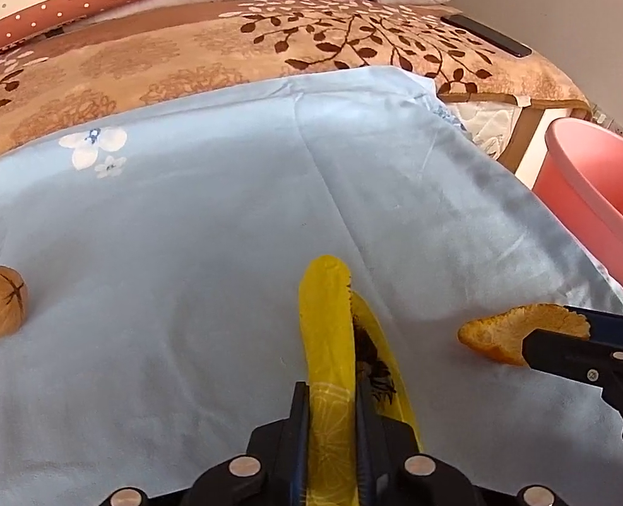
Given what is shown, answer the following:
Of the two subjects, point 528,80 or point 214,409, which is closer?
point 214,409

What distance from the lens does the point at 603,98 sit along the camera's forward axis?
1.024 metres

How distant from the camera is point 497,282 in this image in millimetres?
197

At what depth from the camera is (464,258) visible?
0.207m

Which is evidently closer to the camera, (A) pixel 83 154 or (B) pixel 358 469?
(B) pixel 358 469

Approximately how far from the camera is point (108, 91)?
297 mm

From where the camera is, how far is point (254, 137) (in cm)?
26.2

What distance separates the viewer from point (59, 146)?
0.219m

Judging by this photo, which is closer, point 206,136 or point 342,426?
point 342,426

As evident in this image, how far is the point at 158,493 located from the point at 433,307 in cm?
14.7

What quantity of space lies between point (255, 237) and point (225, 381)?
0.080 meters

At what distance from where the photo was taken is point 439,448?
0.132m

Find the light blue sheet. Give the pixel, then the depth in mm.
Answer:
(173, 205), 211 mm

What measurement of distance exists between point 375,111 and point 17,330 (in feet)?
0.943

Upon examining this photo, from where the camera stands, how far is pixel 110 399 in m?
0.133

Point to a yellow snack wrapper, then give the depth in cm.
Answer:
(329, 330), 11.3 cm

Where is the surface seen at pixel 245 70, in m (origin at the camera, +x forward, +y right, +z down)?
(0.340, -0.063, -0.175)

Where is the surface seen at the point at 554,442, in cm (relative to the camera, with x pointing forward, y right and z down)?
(13.3, 10.8, 8.2)

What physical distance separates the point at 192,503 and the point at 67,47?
1.668 feet
